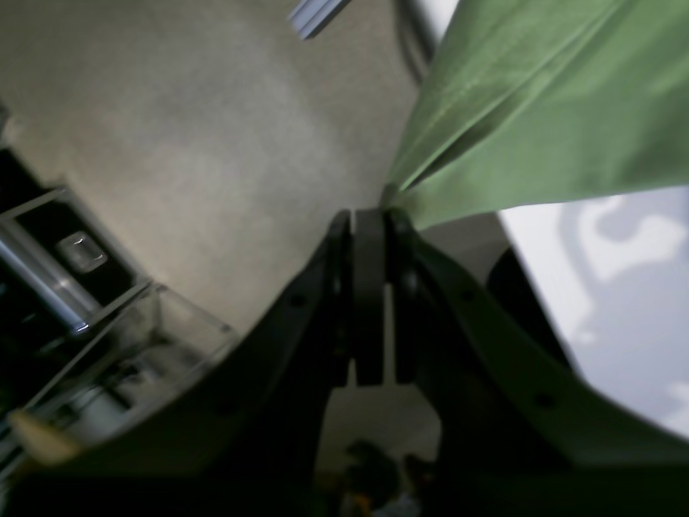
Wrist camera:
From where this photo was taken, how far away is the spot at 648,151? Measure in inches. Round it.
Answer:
8 inches
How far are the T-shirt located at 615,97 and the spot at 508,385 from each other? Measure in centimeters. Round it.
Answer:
20 centimeters
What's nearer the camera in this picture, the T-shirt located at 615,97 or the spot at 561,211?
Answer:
the T-shirt located at 615,97
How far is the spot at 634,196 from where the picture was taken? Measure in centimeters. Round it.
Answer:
23 centimeters
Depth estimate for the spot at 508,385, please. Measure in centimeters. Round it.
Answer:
6 centimeters
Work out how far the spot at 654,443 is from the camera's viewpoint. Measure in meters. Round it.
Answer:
0.05 meters
